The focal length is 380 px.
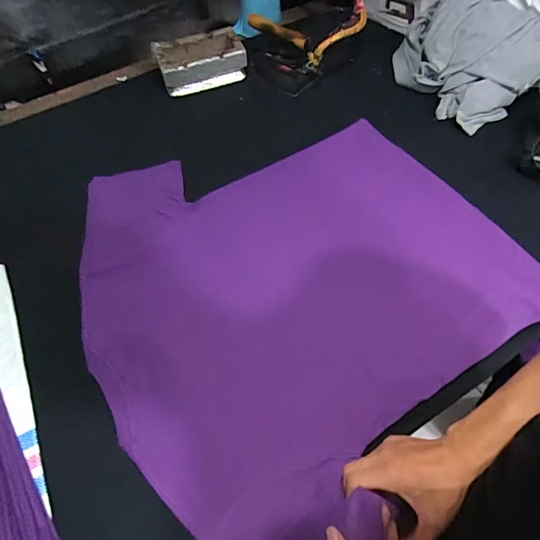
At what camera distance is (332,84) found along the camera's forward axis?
937mm

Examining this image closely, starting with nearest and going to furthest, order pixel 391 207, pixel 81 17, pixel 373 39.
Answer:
pixel 391 207, pixel 373 39, pixel 81 17

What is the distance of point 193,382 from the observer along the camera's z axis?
61.3 centimetres

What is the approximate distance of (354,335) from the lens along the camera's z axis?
658 millimetres

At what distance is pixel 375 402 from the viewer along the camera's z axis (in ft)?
1.93

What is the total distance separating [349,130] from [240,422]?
2.083 feet

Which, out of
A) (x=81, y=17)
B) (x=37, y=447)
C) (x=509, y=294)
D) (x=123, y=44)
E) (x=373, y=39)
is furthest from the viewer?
(x=123, y=44)

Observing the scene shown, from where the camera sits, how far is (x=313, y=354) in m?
0.64

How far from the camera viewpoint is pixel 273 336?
2.136ft

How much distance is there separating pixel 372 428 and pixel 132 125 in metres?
0.92

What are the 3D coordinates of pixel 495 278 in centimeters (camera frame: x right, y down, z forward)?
(39.6, 1.5, 67.5)

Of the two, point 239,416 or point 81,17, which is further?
point 81,17

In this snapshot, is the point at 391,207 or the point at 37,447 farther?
the point at 391,207

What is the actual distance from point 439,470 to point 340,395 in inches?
7.60

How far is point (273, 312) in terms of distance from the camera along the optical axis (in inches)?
26.45

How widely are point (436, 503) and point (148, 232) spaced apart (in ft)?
1.94

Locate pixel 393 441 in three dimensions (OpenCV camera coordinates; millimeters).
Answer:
(150, 207, 469)

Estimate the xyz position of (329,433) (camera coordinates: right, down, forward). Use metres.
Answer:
(0.086, 0.239, 0.566)

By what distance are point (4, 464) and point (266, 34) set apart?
0.99 m

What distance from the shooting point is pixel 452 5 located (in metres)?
0.86

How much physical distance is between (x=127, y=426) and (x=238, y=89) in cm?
80.1

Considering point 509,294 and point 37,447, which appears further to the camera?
point 509,294

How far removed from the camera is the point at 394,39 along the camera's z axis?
1.01 m
